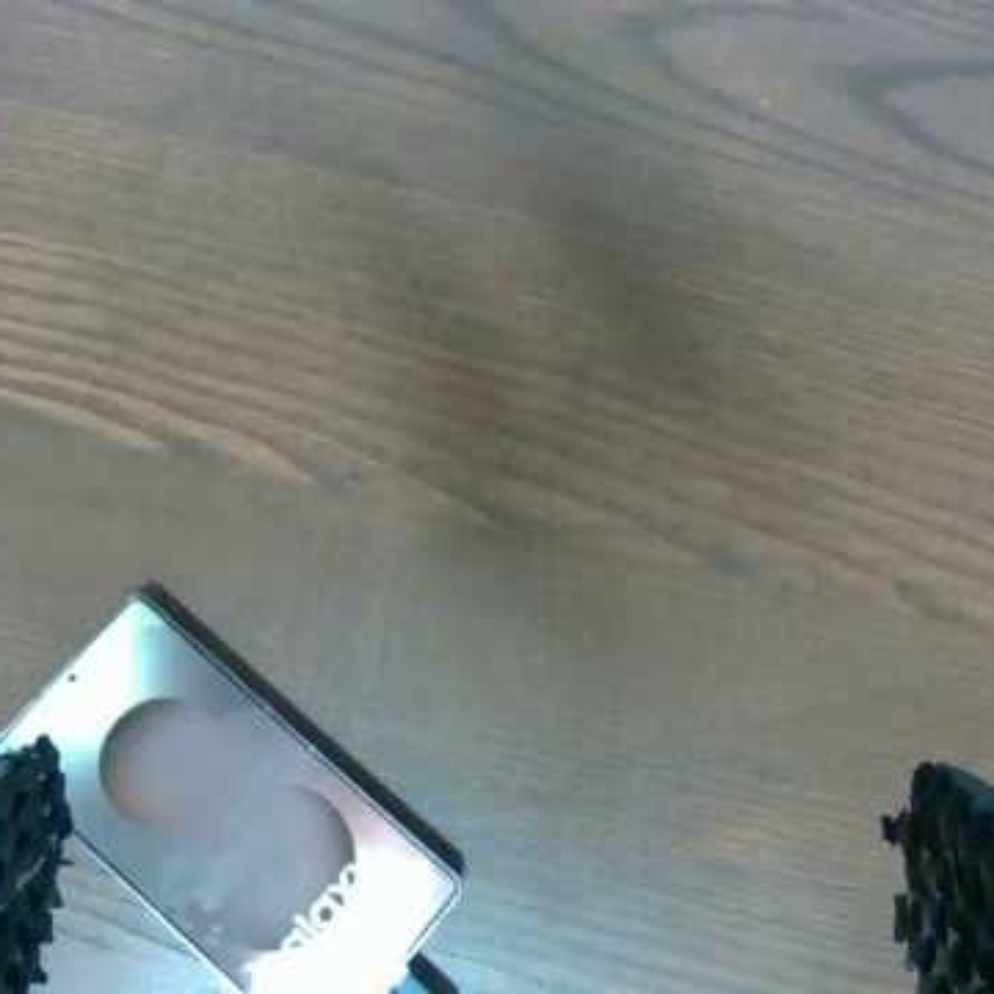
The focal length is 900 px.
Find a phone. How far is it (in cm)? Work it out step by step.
Location: (238, 824)
Opposite edges: (153, 908), (314, 730)
Span in the image = sqrt((314 - 153)**2 + (908 - 730)**2) = 240 px
Actual span ~ 8.2 cm
Distance = focal length * actual span / span in the image = 900 * 8.2 / 240 = 30.7 cm
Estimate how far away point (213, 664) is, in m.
0.331
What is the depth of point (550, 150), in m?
0.406
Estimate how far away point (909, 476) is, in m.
0.379
